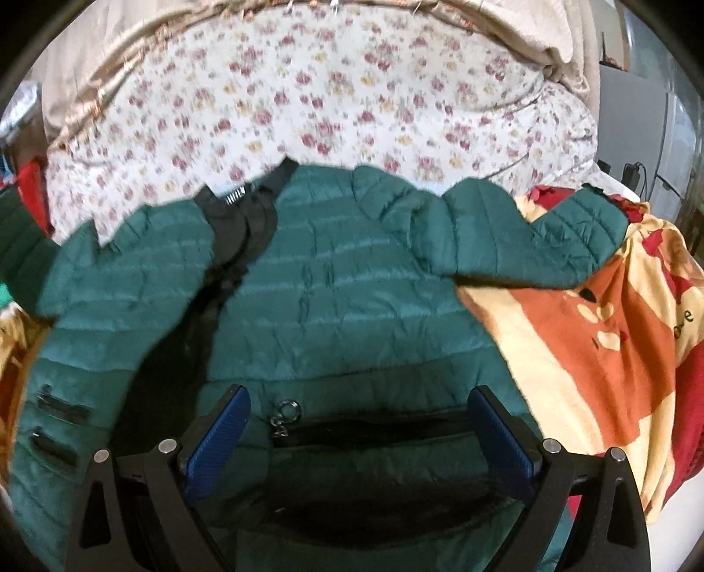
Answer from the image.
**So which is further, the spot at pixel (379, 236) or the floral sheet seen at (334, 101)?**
the floral sheet seen at (334, 101)

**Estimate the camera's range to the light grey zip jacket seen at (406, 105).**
not in this picture

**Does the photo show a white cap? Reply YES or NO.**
NO

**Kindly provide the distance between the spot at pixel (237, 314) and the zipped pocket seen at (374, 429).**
about 5.3 inches

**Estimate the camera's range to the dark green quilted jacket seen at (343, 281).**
about 8.9 inches

